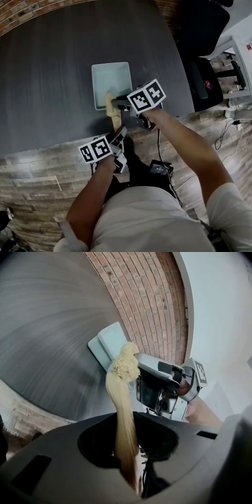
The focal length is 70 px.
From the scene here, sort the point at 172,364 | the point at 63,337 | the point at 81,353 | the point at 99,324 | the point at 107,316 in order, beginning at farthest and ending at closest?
the point at 107,316
the point at 99,324
the point at 172,364
the point at 81,353
the point at 63,337

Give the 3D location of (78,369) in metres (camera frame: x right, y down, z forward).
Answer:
(-0.065, -0.011, 0.091)

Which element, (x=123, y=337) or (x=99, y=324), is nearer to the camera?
(x=99, y=324)

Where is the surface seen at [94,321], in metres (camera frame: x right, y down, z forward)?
(-0.078, -0.141, 0.151)

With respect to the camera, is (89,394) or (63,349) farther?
(89,394)

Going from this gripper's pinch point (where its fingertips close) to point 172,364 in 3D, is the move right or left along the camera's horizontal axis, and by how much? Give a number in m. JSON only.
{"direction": "right", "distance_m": 0.077}

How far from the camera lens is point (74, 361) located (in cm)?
8.5

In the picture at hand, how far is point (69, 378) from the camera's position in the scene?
7.5 cm

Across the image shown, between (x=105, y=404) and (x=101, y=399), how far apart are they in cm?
1.3

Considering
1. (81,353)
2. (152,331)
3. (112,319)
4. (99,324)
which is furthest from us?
(152,331)

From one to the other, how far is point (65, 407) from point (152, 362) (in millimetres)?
136

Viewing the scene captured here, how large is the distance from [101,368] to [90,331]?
0.08 m

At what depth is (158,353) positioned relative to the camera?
0.89m

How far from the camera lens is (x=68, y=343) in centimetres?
7.8

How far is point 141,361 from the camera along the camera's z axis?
124 millimetres

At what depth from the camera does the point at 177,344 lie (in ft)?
2.55

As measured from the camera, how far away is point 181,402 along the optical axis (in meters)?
0.12

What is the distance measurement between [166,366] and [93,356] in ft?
0.43

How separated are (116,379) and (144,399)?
85 mm

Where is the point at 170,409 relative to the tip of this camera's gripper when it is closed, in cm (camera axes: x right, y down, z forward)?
(7.1, 0.4, 0.3)

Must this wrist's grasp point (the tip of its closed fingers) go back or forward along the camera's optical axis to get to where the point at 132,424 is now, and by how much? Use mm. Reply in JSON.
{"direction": "back", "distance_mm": 25}

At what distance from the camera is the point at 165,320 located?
58.4 cm

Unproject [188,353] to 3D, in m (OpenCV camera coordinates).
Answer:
(0.789, -0.305, 0.758)

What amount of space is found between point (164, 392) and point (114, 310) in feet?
1.84

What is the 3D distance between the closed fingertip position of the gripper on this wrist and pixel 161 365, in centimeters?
9.1

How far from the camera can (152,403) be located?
0.15 m
